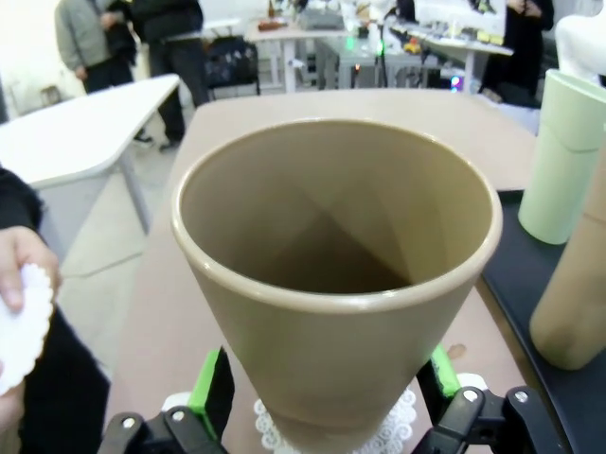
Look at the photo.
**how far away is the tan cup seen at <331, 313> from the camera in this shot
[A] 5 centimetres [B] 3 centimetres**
A

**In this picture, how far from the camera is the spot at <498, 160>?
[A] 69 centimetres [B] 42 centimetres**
B

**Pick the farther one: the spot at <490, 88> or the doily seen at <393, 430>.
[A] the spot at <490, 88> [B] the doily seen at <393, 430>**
A

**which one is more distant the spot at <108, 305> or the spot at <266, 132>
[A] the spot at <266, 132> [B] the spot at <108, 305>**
B

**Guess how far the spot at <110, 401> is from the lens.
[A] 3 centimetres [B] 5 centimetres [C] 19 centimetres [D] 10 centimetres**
C

